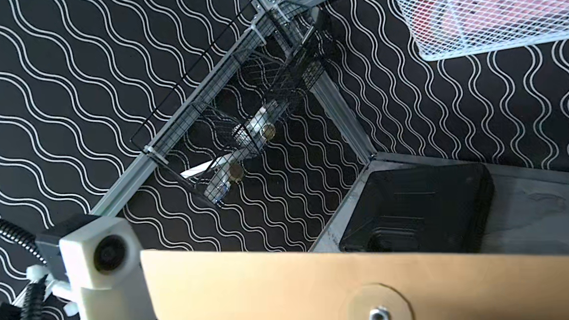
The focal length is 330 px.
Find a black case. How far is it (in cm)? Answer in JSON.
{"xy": [422, 209], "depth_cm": 57.4}
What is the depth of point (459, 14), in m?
0.313
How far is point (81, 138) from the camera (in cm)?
54.3
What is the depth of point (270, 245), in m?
0.794
